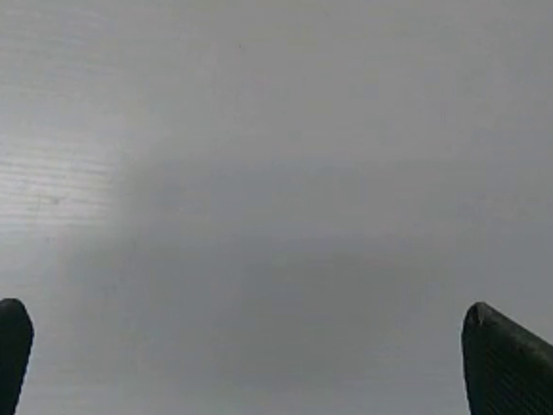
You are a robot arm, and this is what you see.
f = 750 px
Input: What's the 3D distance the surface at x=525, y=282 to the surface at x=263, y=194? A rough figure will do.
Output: roughly 17 cm
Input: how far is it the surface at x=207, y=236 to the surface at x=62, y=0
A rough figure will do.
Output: roughly 15 cm
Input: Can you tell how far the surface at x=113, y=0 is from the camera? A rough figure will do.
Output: roughly 40 cm
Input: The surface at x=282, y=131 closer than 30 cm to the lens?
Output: no
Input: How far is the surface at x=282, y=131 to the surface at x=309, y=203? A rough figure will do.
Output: roughly 4 cm
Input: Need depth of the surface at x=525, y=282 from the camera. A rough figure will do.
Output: roughly 44 cm
